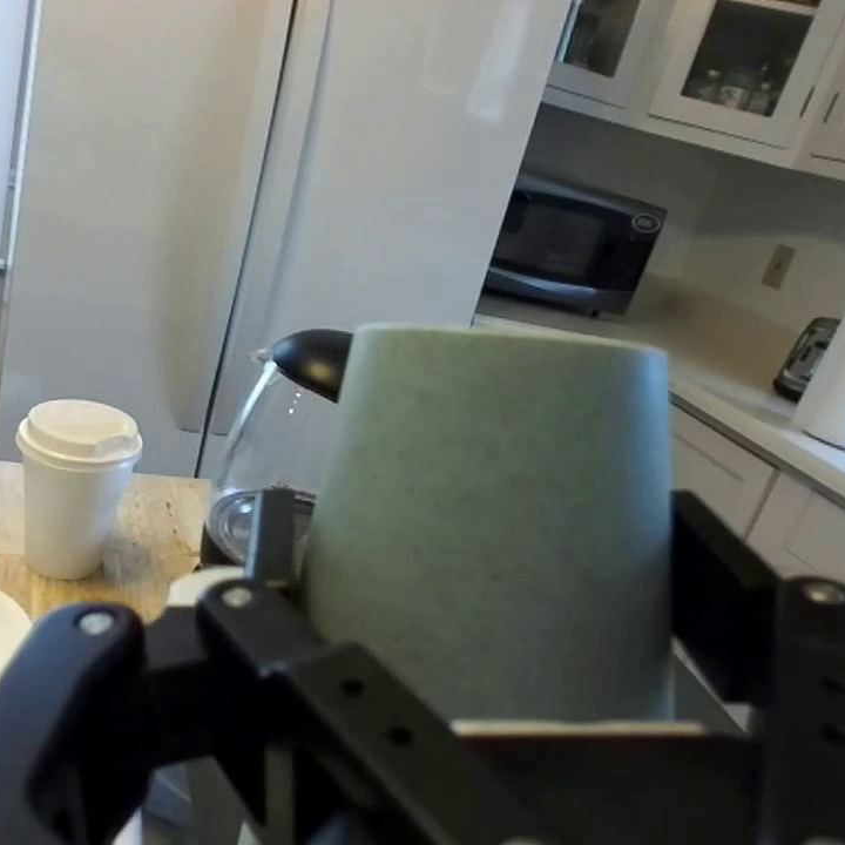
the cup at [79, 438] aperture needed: 0.071 meters
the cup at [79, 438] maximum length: 0.136 meters
